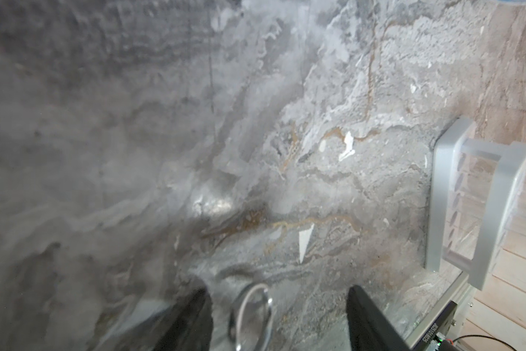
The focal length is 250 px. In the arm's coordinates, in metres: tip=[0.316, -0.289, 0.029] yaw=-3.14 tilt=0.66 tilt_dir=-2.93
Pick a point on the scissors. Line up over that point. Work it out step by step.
Scissors: pixel (252, 308)
Going straight down, the gripper lands at: (250, 273)
Gap right in the image ≈ 0.001 m
Gap up in the image ≈ -0.020 m
Image right, in the arm's axes = (cos(yaw), sin(yaw)) = (cos(-3.14), sin(-3.14)) = (-1.000, -0.002)
Image up, in the arm's axes = (-sin(yaw), cos(yaw)) = (0.002, -1.000)
Move = gap right * image right + gap up * image up = 0.001 * (-1.000, -0.002) + (-0.020) * (0.002, -1.000) = (-0.001, 0.020) m
Target = tip + move = (0.316, -0.289) + (-0.001, 0.020) = (0.315, -0.269) m
Length of the move = sqrt((-0.001)^2 + 0.020^2) = 0.02002 m
Lined up before the move (within 0.02 m)? 0.02002 >= 0.02, so no
